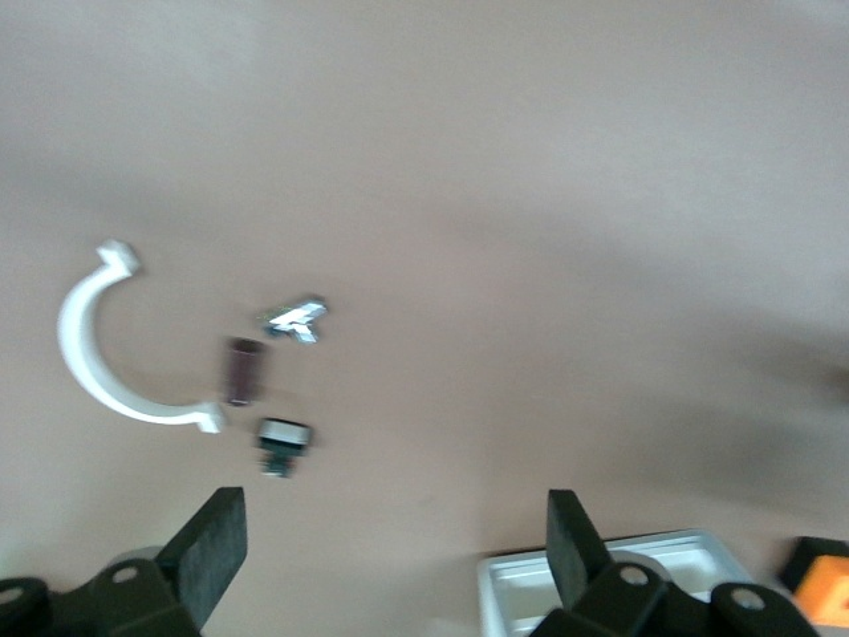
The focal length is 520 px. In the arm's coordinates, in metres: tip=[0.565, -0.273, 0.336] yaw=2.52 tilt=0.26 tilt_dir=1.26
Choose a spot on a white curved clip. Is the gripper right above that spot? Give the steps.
White curved clip: pixel (77, 344)
Spot straight below the gripper: (387, 272)
Error right in the image ≈ -0.289 m
Error up in the image ≈ -0.055 m
Image right, in the arm's axes = (cos(yaw), sin(yaw)) = (cos(2.52), sin(2.52)) = (-0.813, 0.582)
Image up, in the arm's axes = (-sin(yaw), cos(yaw)) = (-0.582, -0.813)
Move = error right × image right + error up × image up = -0.289 × (-0.813, 0.582) + (-0.055) × (-0.582, -0.813) = (0.267, -0.123) m
Goal = tip + move = (0.565, -0.273) + (0.267, -0.123) = (0.832, -0.396) m
Distance to move = √(0.267² + (-0.123)²) = 0.294 m
Lined up (within 0.02 m)? 0.294 ≥ 0.02, so no
